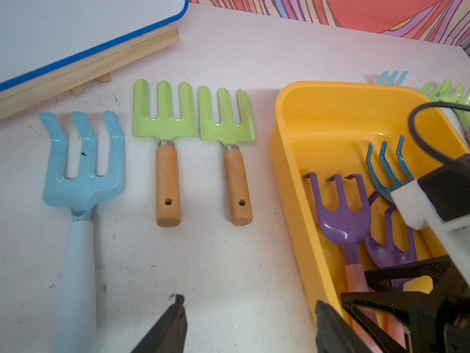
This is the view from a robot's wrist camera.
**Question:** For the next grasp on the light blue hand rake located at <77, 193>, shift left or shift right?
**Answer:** Left

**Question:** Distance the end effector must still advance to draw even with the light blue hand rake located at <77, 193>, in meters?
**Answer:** 0.119 meters

